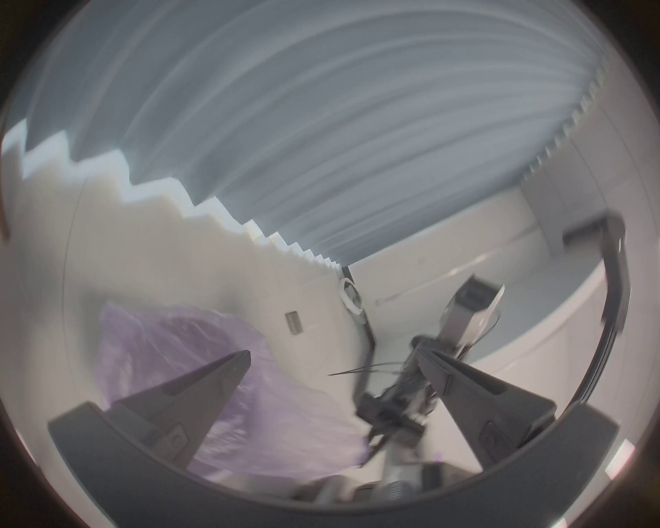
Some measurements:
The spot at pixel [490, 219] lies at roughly 5.3 ft from the camera.
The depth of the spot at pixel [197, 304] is 1.4 ft.
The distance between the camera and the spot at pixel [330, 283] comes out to 5.1 ft.
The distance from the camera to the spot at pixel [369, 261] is 6.7 ft.
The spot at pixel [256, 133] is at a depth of 1.3 ft.
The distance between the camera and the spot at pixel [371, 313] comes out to 6.6 ft.
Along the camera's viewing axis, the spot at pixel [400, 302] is 6.3 ft out.
